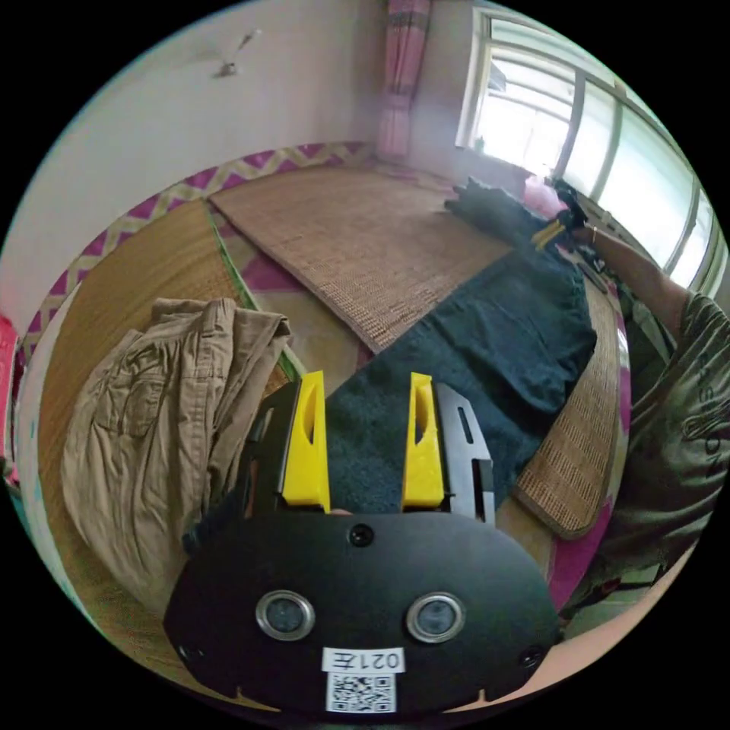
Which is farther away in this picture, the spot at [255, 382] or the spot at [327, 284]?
The spot at [327, 284]
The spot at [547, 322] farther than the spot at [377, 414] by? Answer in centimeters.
12.9 centimetres
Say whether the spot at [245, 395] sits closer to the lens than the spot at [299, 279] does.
Yes
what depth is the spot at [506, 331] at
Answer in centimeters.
32.4 centimetres
